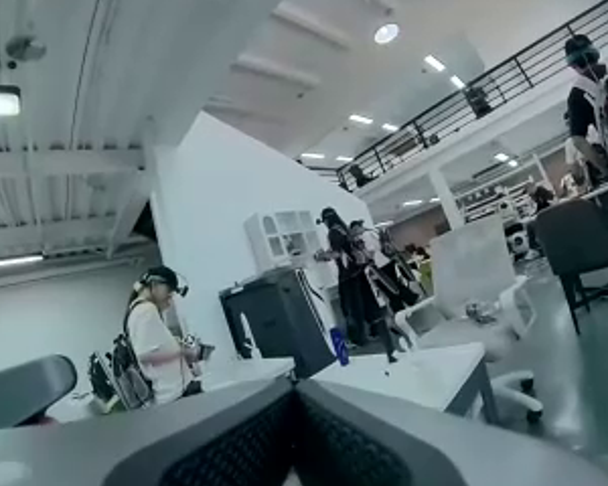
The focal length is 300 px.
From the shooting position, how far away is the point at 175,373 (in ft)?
4.998

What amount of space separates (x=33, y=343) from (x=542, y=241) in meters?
6.231

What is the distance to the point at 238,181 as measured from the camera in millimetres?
3984

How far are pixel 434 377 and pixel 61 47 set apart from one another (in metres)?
2.494

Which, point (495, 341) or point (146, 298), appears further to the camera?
point (146, 298)

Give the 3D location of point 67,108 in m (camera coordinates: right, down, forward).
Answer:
(-1.792, -1.013, 1.839)

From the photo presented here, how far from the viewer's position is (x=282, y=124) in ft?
29.005

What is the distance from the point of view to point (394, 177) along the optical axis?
22.074 feet

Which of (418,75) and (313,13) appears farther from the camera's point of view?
(418,75)

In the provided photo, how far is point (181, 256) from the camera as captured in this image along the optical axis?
230.4 cm

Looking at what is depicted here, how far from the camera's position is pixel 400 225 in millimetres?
8355

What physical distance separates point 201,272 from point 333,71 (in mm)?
7058

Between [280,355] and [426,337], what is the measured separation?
1059 millimetres

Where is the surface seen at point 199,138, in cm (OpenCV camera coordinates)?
(-137.7, -137.6, 377.2)

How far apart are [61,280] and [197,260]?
3.702m

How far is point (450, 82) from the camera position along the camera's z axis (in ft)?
20.853

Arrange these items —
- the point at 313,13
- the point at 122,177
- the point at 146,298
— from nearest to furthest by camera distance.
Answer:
1. the point at 146,298
2. the point at 122,177
3. the point at 313,13

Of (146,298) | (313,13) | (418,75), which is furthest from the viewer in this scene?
(418,75)

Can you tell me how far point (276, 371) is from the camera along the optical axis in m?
1.595

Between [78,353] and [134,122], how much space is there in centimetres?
393.9

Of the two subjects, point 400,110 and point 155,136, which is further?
point 400,110

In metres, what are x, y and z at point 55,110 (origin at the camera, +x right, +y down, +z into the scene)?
(-1.879, -0.994, 1.800)

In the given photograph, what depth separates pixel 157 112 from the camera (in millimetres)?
2244
